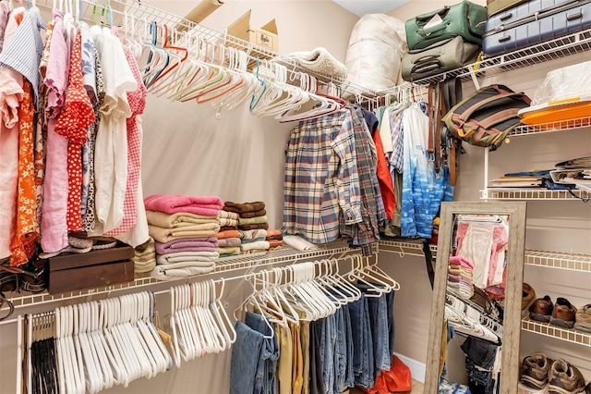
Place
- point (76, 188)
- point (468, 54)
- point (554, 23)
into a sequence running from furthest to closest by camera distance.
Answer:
point (468, 54), point (554, 23), point (76, 188)

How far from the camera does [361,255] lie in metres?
2.23

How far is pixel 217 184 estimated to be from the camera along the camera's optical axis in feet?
6.59

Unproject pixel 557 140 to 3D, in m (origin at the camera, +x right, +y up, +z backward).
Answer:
(1.44, 0.31, -1.94)

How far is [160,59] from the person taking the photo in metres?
1.35

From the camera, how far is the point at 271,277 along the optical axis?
2102 millimetres

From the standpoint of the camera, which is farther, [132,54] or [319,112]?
[319,112]

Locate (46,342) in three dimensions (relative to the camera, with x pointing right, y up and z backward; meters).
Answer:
(-0.85, -0.50, -1.20)

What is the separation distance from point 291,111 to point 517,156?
1.37 metres

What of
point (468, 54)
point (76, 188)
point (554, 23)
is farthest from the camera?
point (468, 54)

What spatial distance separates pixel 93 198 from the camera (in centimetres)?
108

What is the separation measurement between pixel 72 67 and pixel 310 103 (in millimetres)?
1335

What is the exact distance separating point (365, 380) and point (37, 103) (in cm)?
203

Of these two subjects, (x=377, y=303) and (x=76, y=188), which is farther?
(x=377, y=303)

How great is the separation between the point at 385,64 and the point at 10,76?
2.18 meters

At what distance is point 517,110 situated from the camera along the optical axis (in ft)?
6.15

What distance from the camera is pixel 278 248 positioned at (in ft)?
6.37

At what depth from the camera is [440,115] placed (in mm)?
2186

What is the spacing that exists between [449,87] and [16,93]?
2.17 m

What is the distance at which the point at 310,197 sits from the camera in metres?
2.09

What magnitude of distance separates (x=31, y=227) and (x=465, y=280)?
1908mm

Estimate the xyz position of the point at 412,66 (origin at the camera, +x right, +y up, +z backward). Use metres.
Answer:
(0.73, 0.82, -2.20)

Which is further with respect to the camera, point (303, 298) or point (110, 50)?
point (303, 298)
